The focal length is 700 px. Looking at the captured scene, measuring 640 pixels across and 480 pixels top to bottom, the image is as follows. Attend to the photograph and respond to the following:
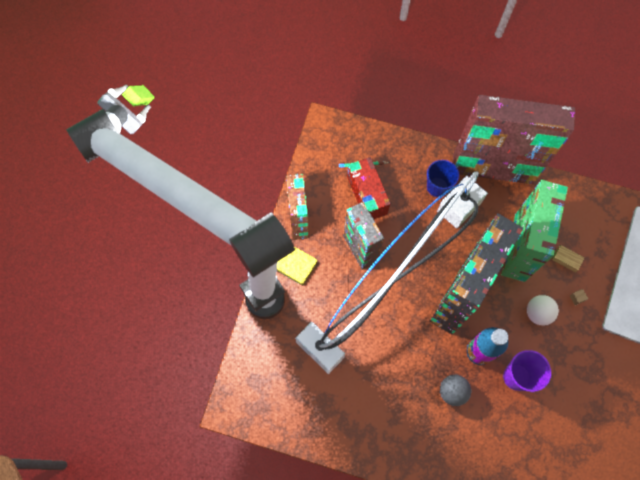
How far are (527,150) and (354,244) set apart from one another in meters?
0.431

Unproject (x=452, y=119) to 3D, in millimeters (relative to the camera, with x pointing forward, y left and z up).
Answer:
(2635, -498, 453)

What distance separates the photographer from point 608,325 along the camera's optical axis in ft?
5.157

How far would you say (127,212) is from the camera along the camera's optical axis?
8.239 ft

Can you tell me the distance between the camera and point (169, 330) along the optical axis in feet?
7.800

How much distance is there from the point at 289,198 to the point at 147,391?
112.5cm

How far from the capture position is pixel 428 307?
1.595 meters

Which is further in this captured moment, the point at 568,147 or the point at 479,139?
the point at 568,147

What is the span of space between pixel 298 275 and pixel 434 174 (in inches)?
16.13

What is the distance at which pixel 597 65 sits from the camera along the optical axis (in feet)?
8.895

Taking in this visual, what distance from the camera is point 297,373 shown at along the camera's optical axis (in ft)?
5.075

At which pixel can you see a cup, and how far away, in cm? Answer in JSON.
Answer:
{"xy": [441, 177], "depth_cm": 168.7}

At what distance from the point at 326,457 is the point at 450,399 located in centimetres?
29.1

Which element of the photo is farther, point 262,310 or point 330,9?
point 330,9

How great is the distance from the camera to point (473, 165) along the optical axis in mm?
1641

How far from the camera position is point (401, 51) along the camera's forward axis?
272.7cm

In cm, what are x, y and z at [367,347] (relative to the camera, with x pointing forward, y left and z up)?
(156.6, -10.6, -24.0)

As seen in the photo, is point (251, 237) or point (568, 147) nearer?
point (251, 237)
